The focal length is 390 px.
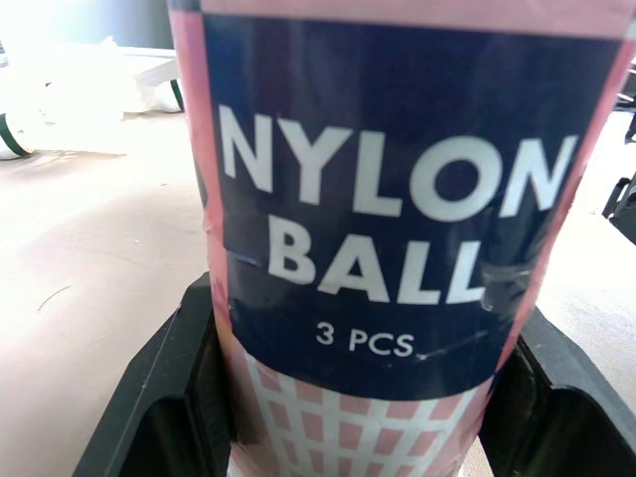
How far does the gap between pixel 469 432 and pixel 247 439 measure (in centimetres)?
3.9

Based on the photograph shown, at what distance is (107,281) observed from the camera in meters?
0.143

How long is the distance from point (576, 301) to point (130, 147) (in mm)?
266

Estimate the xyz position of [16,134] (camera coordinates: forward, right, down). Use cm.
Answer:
(22.6, -17.5, -6.1)

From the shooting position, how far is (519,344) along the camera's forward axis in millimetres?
65

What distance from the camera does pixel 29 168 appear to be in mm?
229

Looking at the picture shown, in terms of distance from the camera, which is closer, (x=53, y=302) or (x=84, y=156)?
(x=53, y=302)

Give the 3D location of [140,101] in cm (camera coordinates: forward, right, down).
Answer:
(33.0, -14.9, -11.6)

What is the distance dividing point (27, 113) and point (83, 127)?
0.100 feet

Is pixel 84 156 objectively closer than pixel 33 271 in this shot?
No

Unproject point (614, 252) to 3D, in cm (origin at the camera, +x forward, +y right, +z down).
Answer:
(17.3, 13.4, 0.7)

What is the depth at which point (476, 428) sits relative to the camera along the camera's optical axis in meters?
0.068

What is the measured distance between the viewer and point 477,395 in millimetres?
61

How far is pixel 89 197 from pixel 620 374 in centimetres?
23.3

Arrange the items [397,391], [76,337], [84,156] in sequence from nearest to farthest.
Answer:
[397,391] < [76,337] < [84,156]

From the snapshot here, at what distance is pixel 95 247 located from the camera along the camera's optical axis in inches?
6.35

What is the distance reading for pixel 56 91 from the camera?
0.247m

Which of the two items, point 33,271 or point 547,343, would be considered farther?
point 33,271

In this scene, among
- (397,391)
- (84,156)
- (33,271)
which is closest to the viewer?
(397,391)

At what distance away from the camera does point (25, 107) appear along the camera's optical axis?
23.1 centimetres

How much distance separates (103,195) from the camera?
0.667 ft

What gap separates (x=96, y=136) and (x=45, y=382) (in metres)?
0.180

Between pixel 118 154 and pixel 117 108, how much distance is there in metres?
0.089
